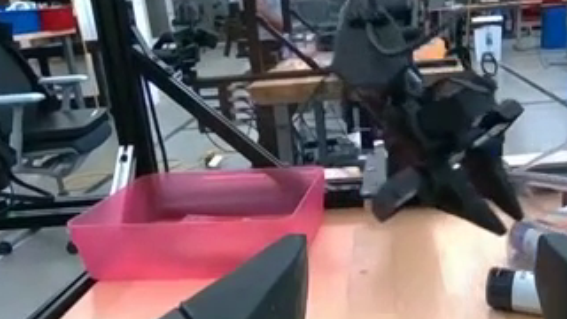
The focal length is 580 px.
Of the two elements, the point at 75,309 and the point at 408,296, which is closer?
the point at 408,296

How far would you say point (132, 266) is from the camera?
0.644m

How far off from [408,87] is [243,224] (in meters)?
0.219

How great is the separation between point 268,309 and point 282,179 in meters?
0.688

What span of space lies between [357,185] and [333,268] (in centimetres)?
21.0

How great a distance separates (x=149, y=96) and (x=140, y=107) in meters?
0.020

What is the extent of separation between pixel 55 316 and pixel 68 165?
2.613m

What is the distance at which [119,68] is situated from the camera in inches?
30.57

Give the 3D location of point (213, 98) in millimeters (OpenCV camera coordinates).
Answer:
(-249, -228, 2208)

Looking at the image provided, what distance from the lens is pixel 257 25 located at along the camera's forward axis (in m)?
2.132

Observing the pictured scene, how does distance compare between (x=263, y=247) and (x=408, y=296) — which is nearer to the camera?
(x=408, y=296)

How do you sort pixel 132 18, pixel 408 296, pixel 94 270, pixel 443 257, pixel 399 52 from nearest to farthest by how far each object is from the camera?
pixel 399 52, pixel 408 296, pixel 443 257, pixel 94 270, pixel 132 18

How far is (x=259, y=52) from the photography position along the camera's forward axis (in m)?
2.168

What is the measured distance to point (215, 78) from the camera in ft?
7.207

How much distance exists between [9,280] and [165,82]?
7.965ft

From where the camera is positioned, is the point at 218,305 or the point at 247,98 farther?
the point at 247,98

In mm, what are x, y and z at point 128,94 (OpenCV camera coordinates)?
(-196, -84, 787)

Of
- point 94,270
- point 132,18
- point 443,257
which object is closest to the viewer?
point 443,257

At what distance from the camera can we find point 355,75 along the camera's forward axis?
48.5 centimetres

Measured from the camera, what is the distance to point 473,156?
1.723 ft

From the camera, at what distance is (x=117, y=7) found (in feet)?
2.480

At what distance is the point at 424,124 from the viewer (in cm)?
51.9

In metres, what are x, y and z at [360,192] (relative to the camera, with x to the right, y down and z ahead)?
(0.106, 0.044, 0.770)
